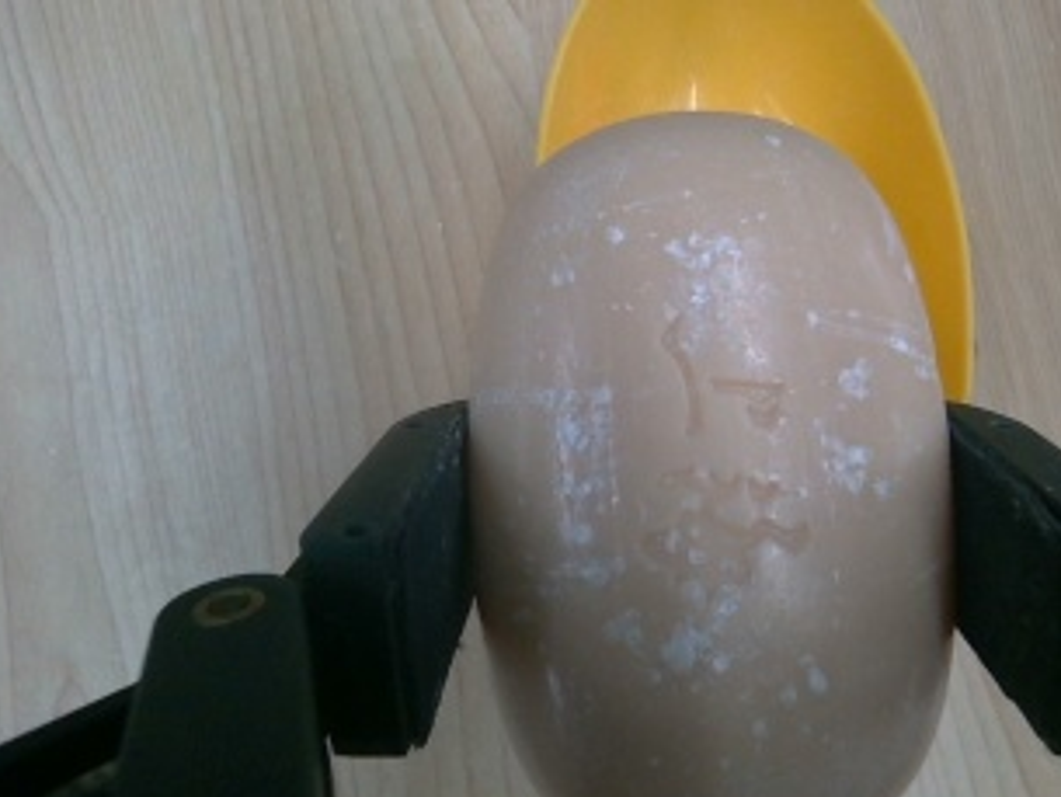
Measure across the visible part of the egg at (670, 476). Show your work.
True size ≈ 4.9 cm
Opposite edges: (471, 482), (948, 469)
Apparent size = sqrt((948 - 471)^2 + (482 - 469)^2) = 477 px
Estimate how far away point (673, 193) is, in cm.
7.5
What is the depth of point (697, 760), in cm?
6.8
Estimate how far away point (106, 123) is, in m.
0.180
